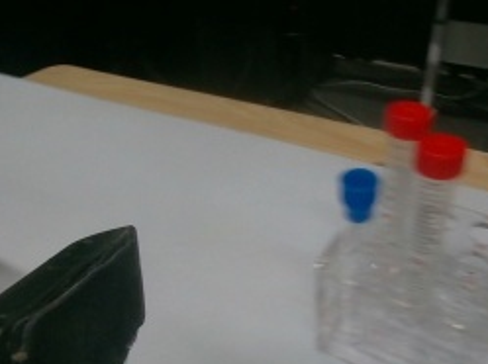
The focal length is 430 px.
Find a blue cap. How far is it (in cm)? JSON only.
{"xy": [359, 179], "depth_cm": 17.4}
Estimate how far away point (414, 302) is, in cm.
19.9
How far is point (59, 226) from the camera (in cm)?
33.1
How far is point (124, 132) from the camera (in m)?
0.445
